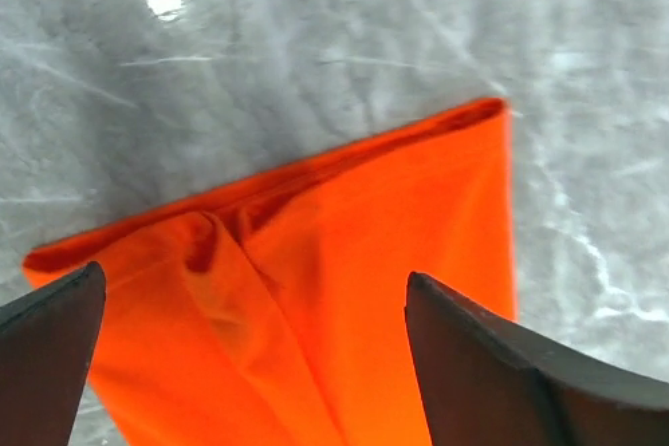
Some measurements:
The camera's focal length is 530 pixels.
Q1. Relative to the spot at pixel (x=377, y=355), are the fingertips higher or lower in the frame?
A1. higher

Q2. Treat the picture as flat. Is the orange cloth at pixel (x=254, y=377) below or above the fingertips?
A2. below

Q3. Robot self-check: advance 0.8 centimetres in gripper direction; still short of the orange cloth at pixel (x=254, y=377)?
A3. yep

